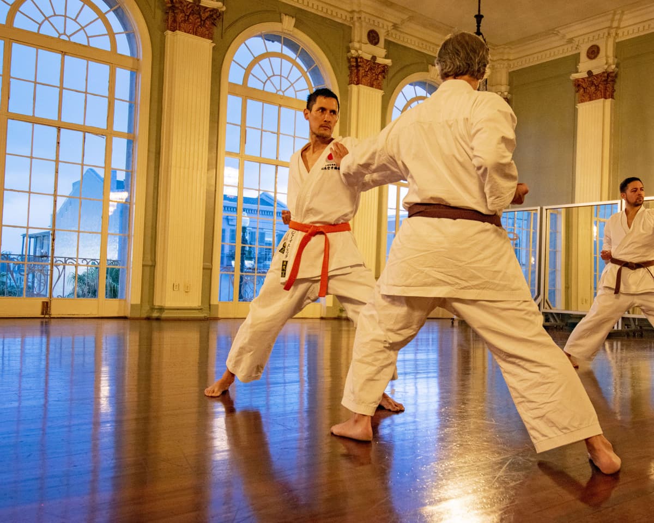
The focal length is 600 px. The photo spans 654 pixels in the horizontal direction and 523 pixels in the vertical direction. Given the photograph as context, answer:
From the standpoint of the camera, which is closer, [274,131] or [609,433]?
[609,433]

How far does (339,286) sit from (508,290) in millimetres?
906

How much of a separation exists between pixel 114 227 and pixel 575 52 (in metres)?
8.21

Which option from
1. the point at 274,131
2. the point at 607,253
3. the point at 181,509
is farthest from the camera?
the point at 274,131

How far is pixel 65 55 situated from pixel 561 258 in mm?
7151

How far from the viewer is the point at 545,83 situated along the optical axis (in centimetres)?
1093

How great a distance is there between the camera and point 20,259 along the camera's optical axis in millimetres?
6992

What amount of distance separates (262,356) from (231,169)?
6.18 m

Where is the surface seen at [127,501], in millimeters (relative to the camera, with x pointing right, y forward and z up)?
(-465, 1404, -558)

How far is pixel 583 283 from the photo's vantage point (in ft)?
28.0

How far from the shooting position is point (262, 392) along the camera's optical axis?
9.37 feet

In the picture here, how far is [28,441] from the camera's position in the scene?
1.88 m

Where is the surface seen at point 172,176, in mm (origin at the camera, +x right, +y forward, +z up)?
(-1963, 7672, 1077)

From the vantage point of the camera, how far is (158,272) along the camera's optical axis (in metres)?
7.69

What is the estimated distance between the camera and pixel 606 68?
984cm

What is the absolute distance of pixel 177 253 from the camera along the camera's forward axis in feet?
25.4

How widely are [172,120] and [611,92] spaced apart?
7.06 metres

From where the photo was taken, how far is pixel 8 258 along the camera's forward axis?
6.92 m

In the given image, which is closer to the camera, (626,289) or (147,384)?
(147,384)

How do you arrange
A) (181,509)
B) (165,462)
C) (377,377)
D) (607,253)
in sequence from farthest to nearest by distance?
(607,253) → (377,377) → (165,462) → (181,509)

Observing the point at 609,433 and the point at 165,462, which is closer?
the point at 165,462

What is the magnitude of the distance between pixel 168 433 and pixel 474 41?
1691 millimetres

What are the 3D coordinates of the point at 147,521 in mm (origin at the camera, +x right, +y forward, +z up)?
(-384, 1295, -557)
